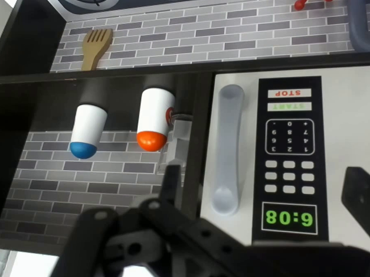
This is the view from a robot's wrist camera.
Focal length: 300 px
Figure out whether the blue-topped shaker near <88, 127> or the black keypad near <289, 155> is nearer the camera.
black keypad
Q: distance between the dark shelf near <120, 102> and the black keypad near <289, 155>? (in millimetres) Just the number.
195
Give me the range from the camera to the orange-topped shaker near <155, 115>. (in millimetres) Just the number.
282
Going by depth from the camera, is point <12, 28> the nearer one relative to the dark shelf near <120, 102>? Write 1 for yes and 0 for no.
0
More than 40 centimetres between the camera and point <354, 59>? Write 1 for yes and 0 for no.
0
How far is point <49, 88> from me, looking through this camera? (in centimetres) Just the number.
32.4
